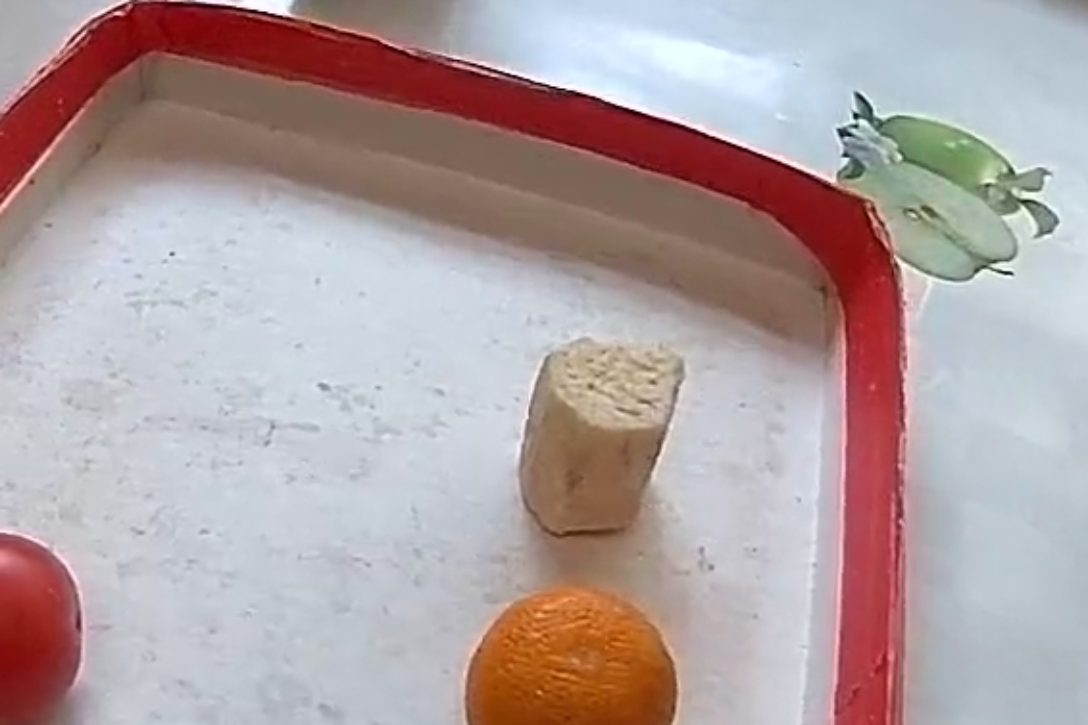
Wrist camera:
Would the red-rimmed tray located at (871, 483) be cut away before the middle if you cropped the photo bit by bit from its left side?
no
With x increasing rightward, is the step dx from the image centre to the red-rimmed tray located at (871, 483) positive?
yes
